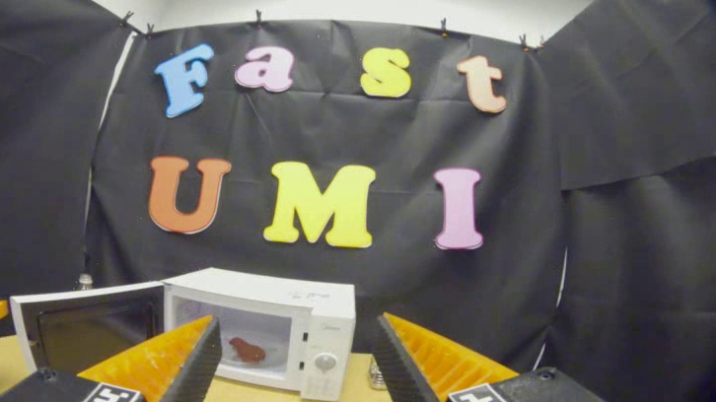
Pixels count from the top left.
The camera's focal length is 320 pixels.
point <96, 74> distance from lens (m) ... 0.844
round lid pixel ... Not in the image
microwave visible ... Yep
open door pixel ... <88, 329>
